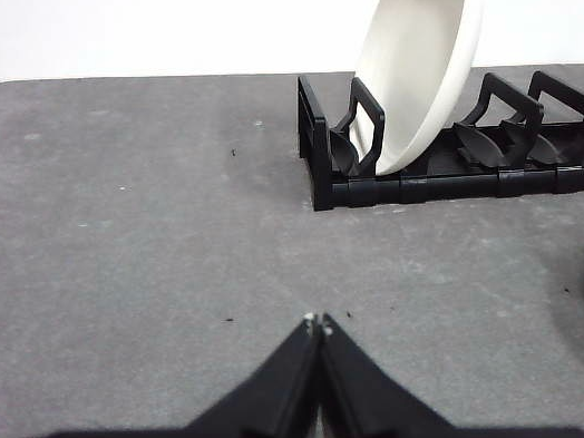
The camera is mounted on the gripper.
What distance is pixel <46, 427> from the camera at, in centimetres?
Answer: It's 25 centimetres away.
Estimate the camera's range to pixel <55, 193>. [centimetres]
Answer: Estimated at 45 centimetres.
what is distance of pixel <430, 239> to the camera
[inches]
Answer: It's roughly 15 inches from the lens.
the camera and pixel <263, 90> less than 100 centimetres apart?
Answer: Yes
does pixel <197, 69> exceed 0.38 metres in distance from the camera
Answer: Yes
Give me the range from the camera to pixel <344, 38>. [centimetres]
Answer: Roughly 74 centimetres.
